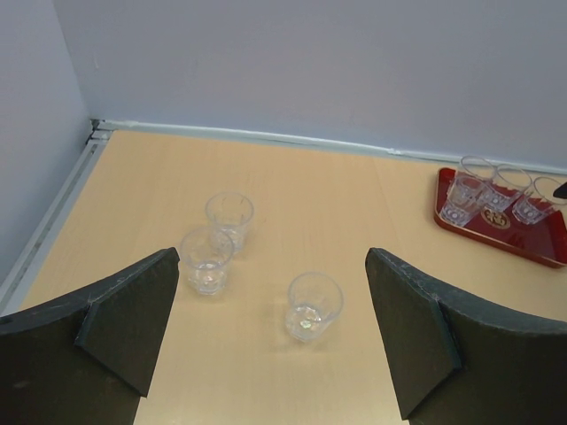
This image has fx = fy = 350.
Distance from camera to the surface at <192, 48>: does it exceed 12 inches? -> Yes.
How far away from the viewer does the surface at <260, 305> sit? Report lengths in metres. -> 0.447 metres.
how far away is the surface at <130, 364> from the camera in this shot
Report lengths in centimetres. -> 10.5 centimetres.
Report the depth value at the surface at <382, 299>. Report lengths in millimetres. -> 132 millimetres.
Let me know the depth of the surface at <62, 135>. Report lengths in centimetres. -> 57.6 centimetres.
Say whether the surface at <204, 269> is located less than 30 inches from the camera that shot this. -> Yes.
